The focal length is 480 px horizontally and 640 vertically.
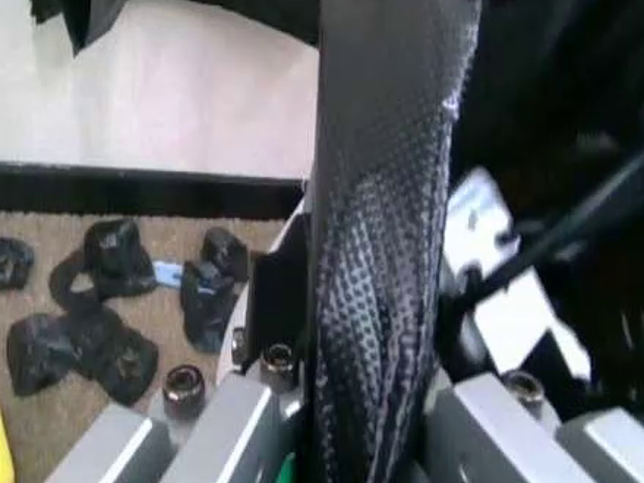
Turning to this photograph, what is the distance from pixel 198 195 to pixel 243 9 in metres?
0.204

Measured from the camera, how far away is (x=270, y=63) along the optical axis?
21.18 inches

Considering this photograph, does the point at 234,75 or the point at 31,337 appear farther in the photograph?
the point at 234,75

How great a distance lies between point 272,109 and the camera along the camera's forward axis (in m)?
0.572

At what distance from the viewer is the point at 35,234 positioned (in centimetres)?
49.5

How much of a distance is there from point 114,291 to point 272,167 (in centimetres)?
24.2

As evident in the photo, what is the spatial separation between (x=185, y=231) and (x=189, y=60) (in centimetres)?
16.4

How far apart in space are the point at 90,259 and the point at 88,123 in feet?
0.367

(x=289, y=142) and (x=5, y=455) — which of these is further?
(x=289, y=142)

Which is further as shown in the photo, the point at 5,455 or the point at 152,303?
the point at 152,303

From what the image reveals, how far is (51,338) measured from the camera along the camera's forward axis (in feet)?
1.437

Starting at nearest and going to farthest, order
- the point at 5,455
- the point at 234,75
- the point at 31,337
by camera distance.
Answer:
the point at 5,455 < the point at 31,337 < the point at 234,75

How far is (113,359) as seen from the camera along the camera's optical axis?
45.5 centimetres

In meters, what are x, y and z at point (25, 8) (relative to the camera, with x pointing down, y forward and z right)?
(-0.159, 0.404, -0.268)

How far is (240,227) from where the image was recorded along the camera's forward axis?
633 mm

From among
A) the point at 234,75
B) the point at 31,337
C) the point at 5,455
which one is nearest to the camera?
the point at 5,455

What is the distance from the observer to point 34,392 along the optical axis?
0.407 metres

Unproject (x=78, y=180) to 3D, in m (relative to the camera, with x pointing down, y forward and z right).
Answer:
(-0.052, 0.517, -0.278)

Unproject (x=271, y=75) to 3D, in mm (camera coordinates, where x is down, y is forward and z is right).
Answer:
(-144, 547, -59)

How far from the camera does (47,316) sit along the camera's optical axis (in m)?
0.448

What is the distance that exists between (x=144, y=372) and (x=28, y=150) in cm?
22.4

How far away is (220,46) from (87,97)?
0.145 m

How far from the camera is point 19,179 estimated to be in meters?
0.489
